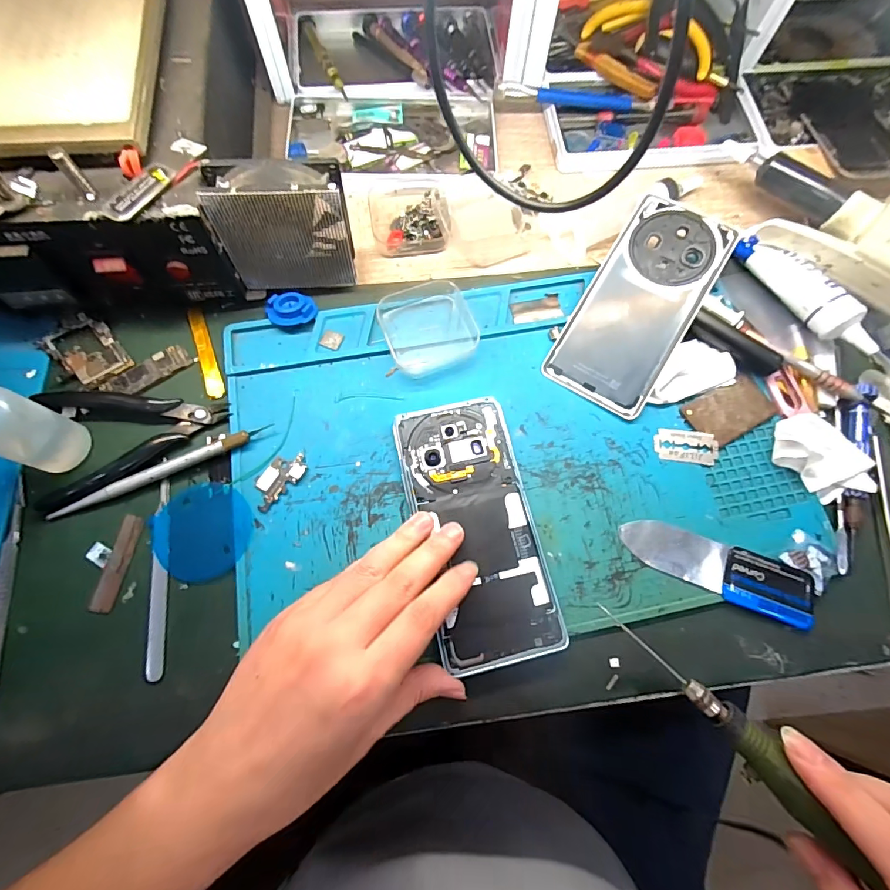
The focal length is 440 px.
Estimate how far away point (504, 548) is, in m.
0.27
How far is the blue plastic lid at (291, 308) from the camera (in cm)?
31.8
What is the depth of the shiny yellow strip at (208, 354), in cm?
31.1
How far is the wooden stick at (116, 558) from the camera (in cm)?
26.6
